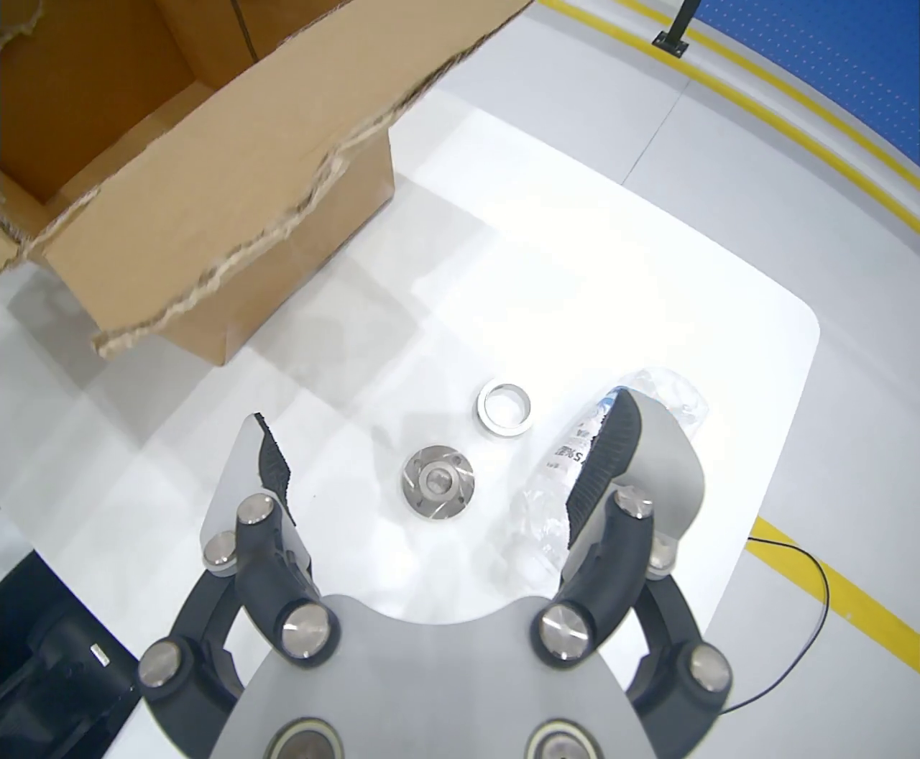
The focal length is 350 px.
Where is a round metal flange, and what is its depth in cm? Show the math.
Location: (439, 481)
Endpoints: (438, 445), (438, 519)
Size in pixels = 519 - 445 = 74 px
True size ≈ 5.4 cm
Distance = focal length × true size / size in pixels = 350 × 5.4 / 74 = 25.5 cm
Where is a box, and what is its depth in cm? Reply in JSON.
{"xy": [196, 146], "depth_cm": 14.5}
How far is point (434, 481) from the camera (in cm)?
27.2
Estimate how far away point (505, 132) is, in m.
0.370
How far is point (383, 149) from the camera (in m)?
0.275
